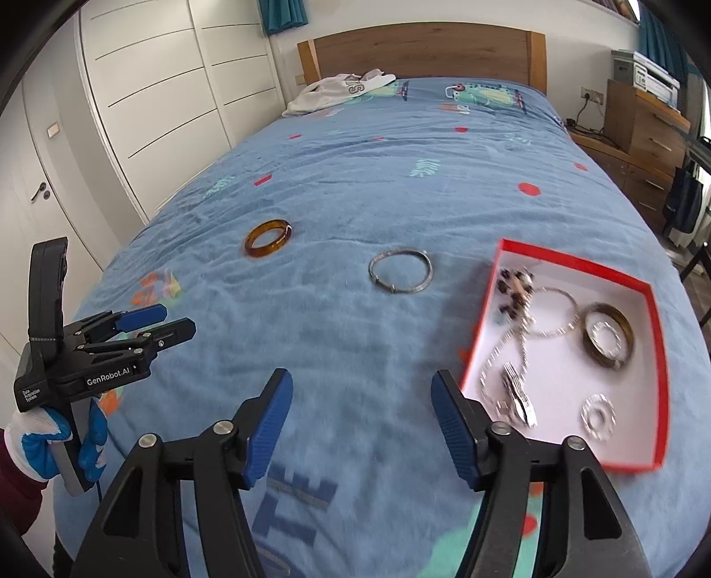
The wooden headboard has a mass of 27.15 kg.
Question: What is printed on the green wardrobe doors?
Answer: The wardrobe doors are white, with only dark lines.

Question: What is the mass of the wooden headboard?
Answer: 27.15 kg

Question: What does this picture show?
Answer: Black grippers are held over a bed where bracelets and a shallow box of jewellery are laid out in a bedroom.

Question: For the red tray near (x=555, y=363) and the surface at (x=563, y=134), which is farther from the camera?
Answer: surface at (x=563, y=134)

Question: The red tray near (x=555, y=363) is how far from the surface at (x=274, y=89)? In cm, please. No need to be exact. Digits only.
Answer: 223

